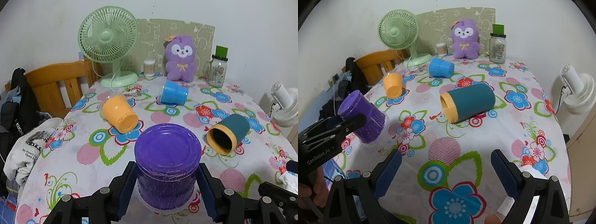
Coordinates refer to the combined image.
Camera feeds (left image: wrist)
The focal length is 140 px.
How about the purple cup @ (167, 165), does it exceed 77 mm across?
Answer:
no
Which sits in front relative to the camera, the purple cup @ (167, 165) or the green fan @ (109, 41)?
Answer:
the purple cup
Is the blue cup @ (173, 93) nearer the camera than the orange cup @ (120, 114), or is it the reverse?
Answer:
the orange cup
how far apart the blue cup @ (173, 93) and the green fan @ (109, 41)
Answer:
279 mm
